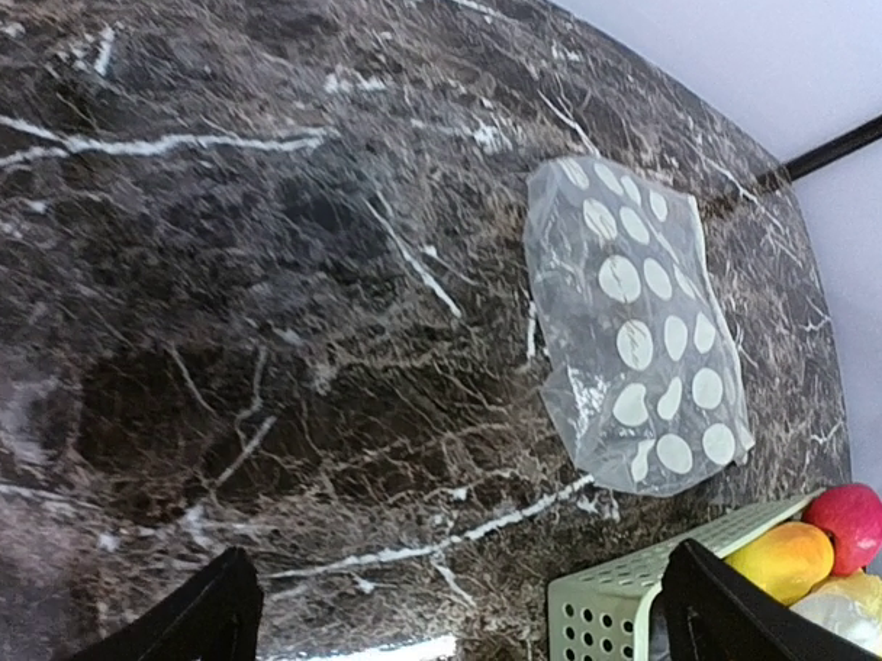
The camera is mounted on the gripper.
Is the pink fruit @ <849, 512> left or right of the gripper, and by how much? Around 0.299m right.
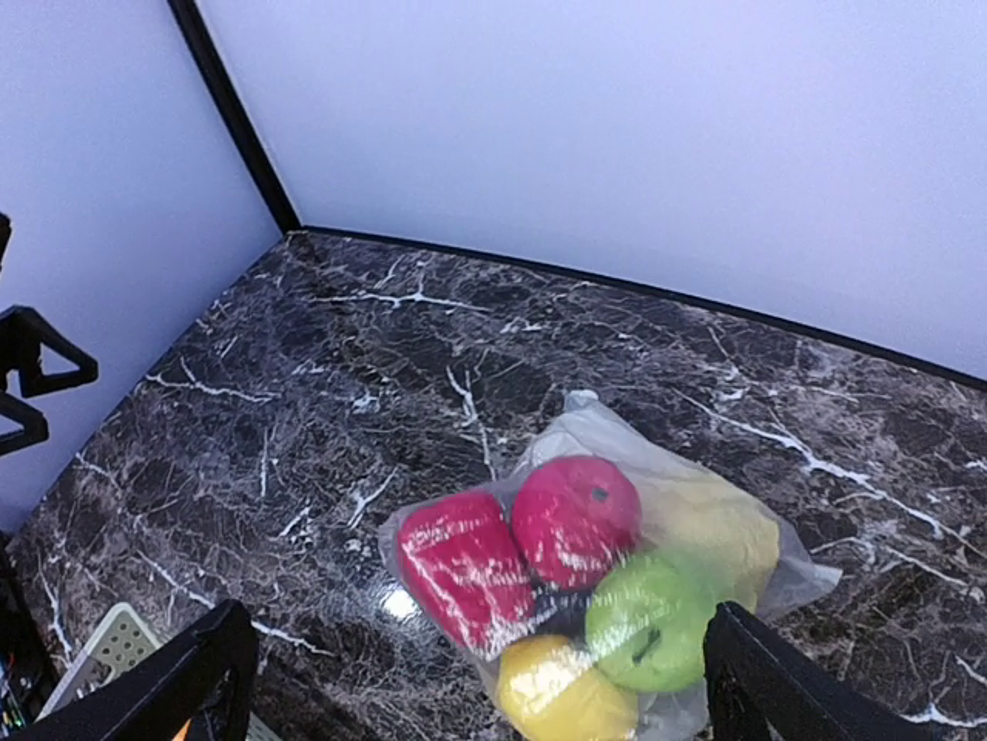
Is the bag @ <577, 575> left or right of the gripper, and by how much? Around 0.050m right.
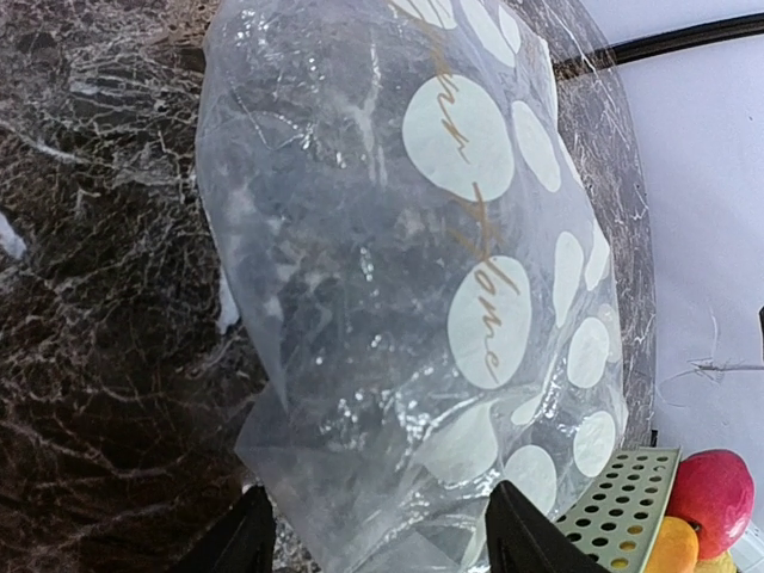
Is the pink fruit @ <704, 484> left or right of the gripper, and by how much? Around 0.203m right.
